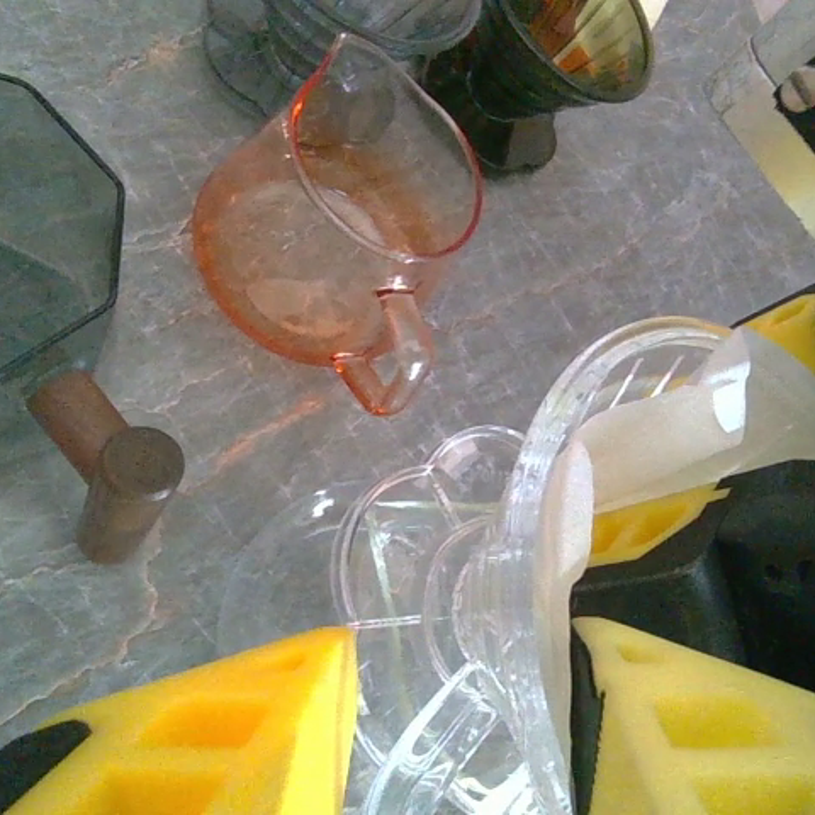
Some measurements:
> Which side of the image centre is crowded by the wooden handle at (111, 467), left or right?
left
> Which side of the frame, right or left, would you cut away to lose the white coffee filter at (713, 416) while keeping the wooden handle at (111, 467)?
right
> If only the gripper can be moved, which way, left or right, should it go in the camera image to line up with the white coffee filter at (713, 416)?
right
